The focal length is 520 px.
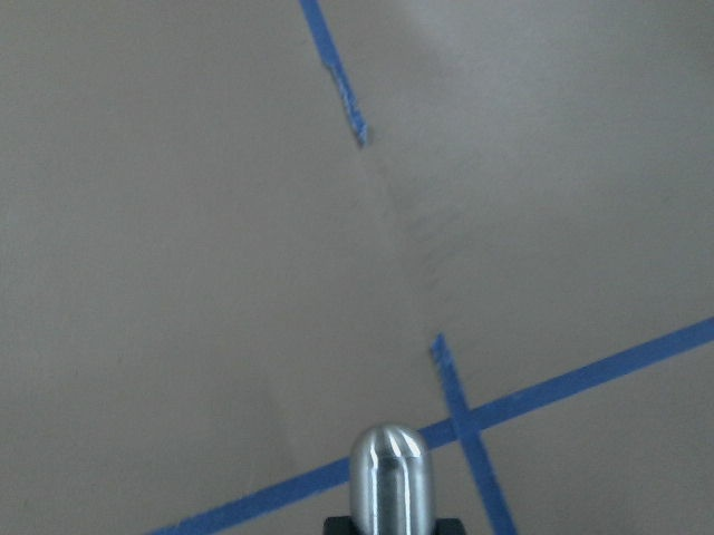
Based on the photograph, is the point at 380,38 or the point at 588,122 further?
the point at 380,38

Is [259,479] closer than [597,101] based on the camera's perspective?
Yes

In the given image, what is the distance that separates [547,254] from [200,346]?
186mm

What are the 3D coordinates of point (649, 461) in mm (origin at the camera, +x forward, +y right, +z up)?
(239, 135, -89)

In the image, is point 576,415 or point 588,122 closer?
point 576,415

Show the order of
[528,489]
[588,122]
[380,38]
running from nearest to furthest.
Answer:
[528,489] → [588,122] → [380,38]

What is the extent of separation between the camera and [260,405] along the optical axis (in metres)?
0.254

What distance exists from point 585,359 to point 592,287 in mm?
38

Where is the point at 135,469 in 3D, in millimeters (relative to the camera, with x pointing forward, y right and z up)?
(247, -106, -95)

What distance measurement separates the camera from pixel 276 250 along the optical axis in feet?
0.914

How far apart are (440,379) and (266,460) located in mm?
92

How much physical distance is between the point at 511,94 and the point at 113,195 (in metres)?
0.236

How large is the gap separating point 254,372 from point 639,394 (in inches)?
7.36

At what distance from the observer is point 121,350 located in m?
0.266

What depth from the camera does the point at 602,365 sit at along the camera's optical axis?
0.252 meters

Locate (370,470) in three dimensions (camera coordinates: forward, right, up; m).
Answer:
(0.147, 0.004, -0.057)

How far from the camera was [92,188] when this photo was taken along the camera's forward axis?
0.294m

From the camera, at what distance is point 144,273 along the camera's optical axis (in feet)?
0.912

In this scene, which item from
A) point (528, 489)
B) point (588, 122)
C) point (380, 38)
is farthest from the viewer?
point (380, 38)

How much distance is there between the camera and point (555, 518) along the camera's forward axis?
233mm

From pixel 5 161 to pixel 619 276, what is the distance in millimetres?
350

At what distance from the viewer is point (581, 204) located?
0.921ft

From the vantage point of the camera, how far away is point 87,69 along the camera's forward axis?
31.8 cm
